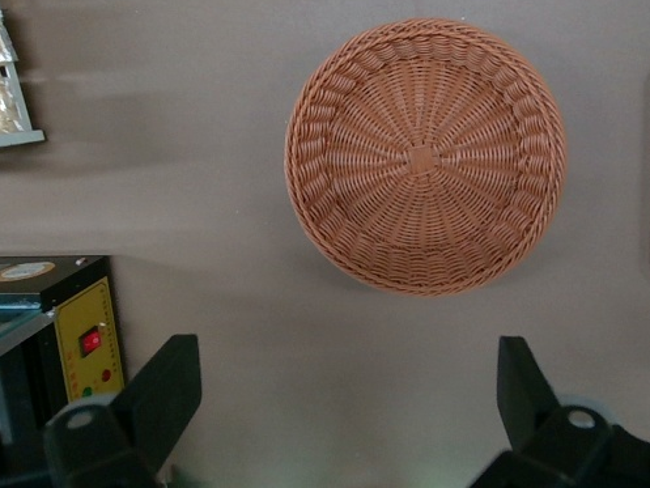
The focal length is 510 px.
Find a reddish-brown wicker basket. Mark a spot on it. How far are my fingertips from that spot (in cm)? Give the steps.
Where the fingertips would meet: at (353, 343), depth ~ 16.3 cm
Reddish-brown wicker basket: at (427, 161), depth ~ 56.9 cm
Forward = object depth - fingertip depth = 56.9 - 16.3 = 40.6 cm
Right of the fingertips ~ 5.3 cm
Down from the fingertips ~ -7.4 cm
Straight-line distance = sqrt(forward**2 + right**2 + down**2) = sqrt(40.6**2 + 5.3**2 + (-7.4)**2) = 41.6 cm
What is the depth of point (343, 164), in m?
0.577
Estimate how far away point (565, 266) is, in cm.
59.6
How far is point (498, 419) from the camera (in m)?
0.641
